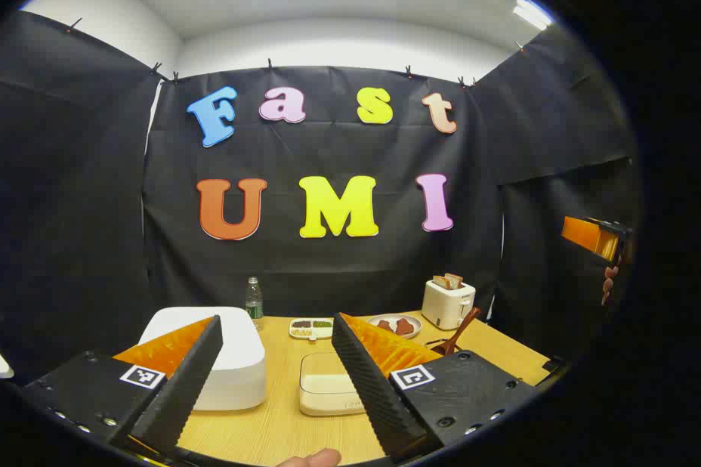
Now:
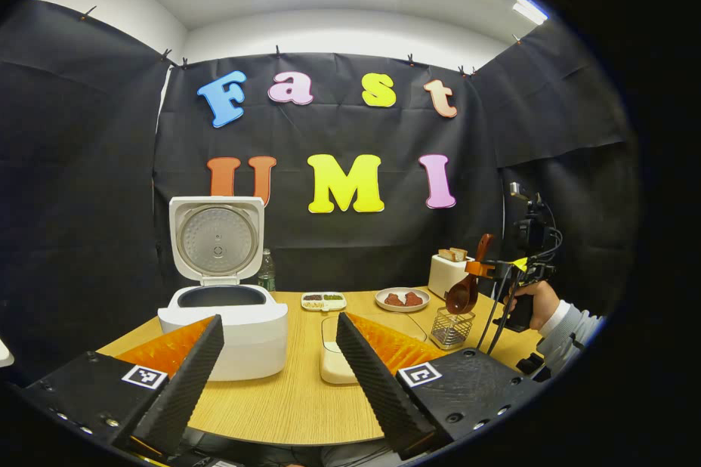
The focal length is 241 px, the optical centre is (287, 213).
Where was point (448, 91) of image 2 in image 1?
[447, 105]
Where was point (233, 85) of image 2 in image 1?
[224, 102]
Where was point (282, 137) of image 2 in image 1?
[273, 157]
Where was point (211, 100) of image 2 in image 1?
[201, 118]
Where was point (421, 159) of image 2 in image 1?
[418, 180]
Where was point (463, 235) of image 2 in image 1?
[460, 259]
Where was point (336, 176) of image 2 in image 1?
[329, 199]
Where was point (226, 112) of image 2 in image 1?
[217, 131]
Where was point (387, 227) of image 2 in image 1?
[381, 251]
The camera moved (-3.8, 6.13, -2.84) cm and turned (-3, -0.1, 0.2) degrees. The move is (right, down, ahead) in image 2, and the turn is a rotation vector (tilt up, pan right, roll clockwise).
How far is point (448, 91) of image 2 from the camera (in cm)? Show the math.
Same point in image 1: (447, 105)
Lens distortion: too large to triangulate
Depth by eye ~ 92.0 cm
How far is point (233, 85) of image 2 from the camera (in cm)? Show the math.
Same point in image 1: (224, 102)
Lens distortion: too large to triangulate
Depth by eye ~ 102.5 cm
